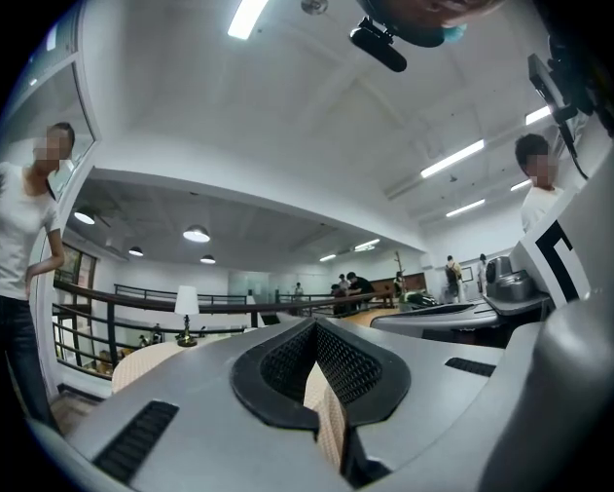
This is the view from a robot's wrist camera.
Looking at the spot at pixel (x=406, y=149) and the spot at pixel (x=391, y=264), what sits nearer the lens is the spot at pixel (x=406, y=149).
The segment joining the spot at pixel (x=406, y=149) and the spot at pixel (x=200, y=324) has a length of 8.58 meters.
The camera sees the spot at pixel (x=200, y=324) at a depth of 4.84 meters.
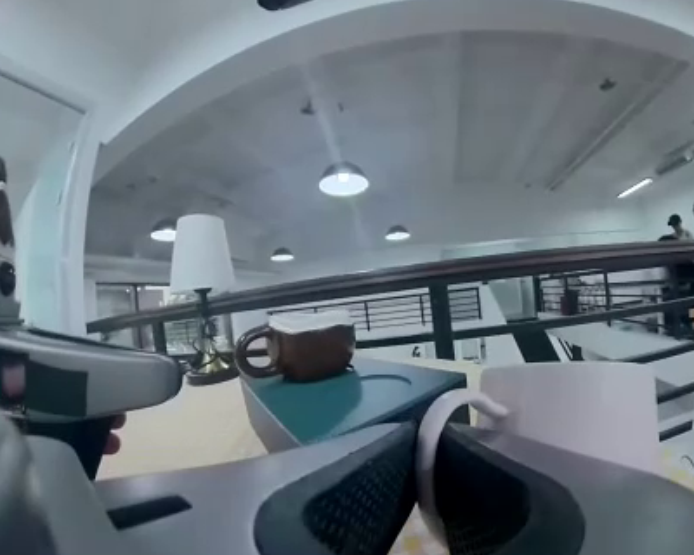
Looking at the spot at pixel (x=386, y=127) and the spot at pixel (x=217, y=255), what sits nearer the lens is the spot at pixel (x=217, y=255).
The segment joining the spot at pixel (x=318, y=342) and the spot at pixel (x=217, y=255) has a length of 0.44 meters.
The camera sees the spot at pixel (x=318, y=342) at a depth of 0.26 meters.
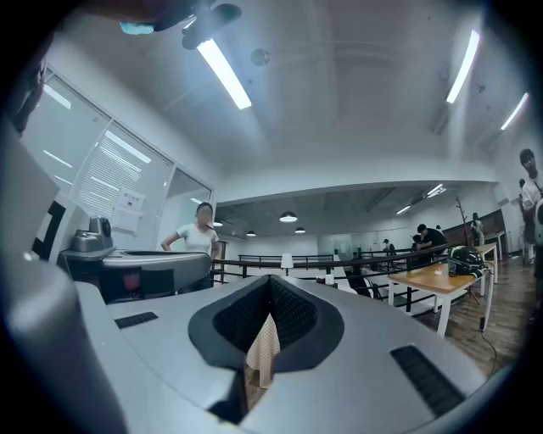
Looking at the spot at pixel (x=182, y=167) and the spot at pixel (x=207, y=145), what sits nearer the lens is the spot at pixel (x=182, y=167).
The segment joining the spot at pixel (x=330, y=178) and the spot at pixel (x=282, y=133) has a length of 1.55 meters.
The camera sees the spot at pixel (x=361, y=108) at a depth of 1.83 meters.
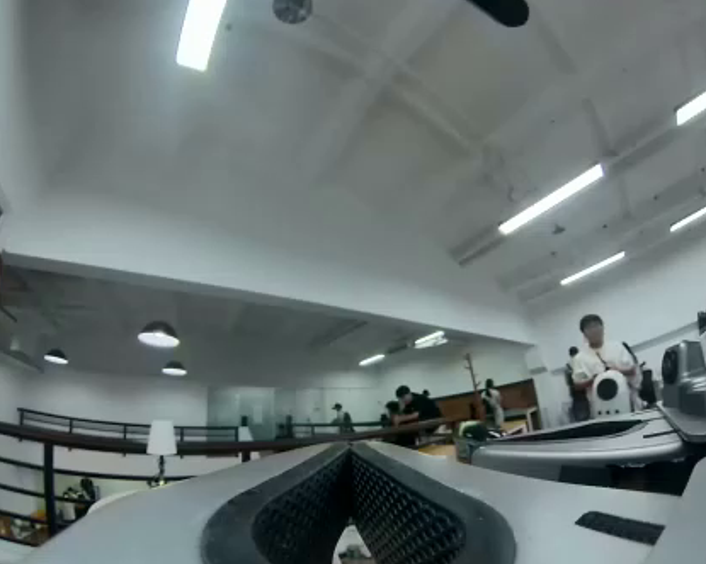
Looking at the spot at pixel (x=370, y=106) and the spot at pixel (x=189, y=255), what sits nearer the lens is the spot at pixel (x=189, y=255).
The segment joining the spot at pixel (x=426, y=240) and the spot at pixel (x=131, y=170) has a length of 3.84 meters.
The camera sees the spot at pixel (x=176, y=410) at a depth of 5.11 meters.
